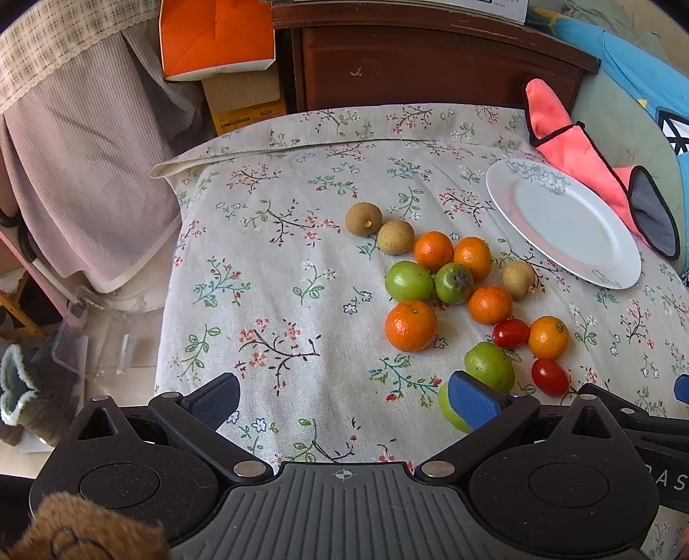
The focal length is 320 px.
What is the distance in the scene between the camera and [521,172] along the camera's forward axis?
0.321m

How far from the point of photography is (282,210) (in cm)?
28.4

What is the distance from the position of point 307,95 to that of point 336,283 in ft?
0.915

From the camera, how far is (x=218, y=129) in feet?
1.565

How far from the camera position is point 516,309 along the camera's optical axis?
0.220 m

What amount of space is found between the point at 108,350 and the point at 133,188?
0.358m

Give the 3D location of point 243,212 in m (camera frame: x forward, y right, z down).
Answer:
(0.283, -0.095, -0.080)

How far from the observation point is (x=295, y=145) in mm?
348

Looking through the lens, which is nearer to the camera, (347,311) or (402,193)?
(347,311)

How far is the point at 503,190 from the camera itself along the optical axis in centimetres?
29.6

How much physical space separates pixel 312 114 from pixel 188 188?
185 mm

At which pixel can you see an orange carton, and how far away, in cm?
(215, 37), 31.1 cm

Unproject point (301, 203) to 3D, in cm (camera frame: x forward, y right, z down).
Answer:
(28.9, -4.1, -8.7)

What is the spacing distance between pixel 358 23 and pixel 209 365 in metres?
0.372

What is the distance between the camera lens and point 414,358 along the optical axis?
7.91 inches

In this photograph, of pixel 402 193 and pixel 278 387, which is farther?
pixel 402 193

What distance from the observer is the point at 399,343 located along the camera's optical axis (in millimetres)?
193

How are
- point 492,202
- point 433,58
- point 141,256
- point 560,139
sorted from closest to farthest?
point 492,202
point 433,58
point 560,139
point 141,256
